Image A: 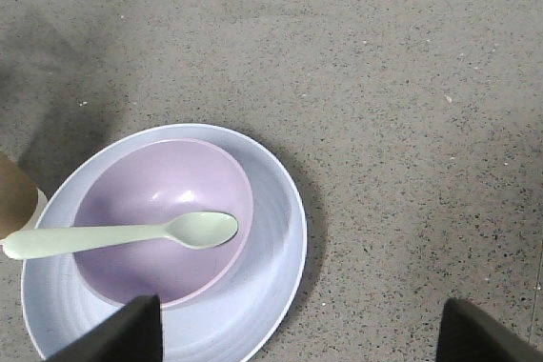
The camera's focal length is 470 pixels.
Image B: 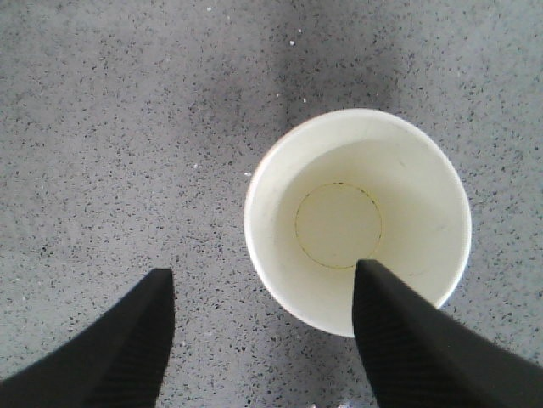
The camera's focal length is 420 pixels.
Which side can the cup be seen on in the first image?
Left.
